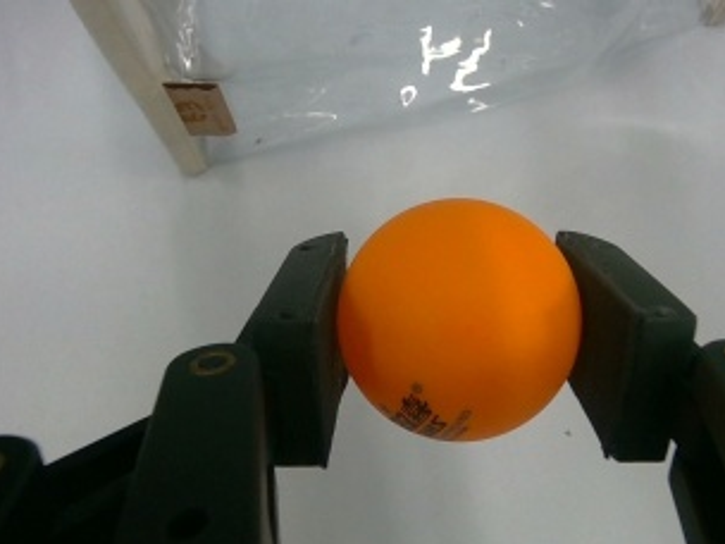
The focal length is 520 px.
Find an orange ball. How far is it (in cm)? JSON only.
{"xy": [461, 318], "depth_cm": 7.9}
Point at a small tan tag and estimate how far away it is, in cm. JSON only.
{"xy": [199, 101], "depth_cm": 17.8}
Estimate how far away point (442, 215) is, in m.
0.09
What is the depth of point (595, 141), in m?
0.23
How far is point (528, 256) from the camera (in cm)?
8.6
